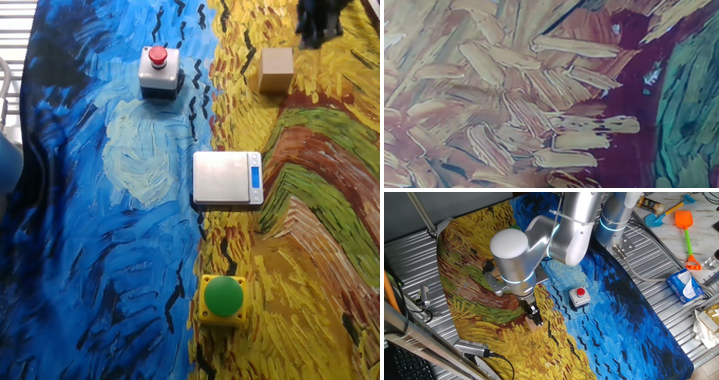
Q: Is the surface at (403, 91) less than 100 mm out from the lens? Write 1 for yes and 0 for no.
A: 0
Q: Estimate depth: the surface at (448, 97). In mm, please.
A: 333
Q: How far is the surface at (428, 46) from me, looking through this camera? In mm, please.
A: 337
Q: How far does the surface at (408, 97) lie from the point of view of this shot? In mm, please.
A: 334
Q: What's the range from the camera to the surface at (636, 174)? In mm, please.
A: 321
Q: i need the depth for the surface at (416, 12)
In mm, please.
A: 340
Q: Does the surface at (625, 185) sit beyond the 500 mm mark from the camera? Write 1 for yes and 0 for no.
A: 0
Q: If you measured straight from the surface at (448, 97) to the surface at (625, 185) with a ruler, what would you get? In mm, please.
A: 134
